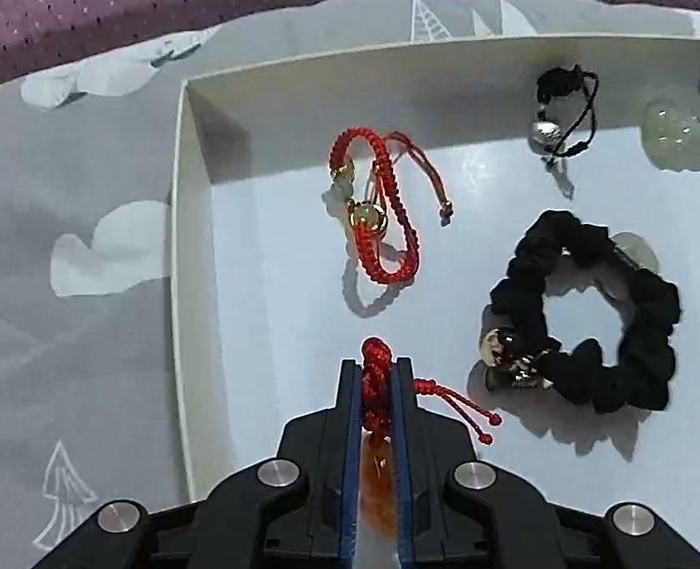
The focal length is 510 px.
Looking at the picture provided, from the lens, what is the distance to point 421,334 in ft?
0.52

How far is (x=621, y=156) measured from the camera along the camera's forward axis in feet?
0.59

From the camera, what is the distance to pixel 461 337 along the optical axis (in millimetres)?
157

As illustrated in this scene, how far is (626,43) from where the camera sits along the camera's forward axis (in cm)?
16.5

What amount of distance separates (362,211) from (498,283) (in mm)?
49

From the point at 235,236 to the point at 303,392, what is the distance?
0.06 m

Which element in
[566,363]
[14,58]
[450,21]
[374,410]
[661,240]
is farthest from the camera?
[14,58]

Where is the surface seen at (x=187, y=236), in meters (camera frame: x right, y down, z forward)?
(-0.048, -0.014, 0.145)

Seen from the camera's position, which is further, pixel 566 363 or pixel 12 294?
pixel 12 294

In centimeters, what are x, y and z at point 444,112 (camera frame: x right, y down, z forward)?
(3.5, -6.3, 18.0)

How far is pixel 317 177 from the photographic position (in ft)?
0.59

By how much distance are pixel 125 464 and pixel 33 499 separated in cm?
4.1

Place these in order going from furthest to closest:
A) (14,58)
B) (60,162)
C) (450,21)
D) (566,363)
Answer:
(14,58) > (450,21) > (60,162) > (566,363)

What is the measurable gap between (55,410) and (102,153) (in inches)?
4.04

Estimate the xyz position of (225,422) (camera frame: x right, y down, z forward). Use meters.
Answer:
(-0.038, 0.042, 0.147)

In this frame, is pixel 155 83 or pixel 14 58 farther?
pixel 14 58

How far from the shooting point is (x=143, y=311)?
0.534ft

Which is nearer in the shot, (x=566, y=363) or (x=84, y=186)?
(x=566, y=363)

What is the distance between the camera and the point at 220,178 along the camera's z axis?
0.595 ft

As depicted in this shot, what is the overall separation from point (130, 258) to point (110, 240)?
0.01 metres

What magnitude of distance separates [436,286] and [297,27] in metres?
0.14

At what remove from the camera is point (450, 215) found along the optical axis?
0.17m

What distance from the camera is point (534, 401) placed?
0.15m
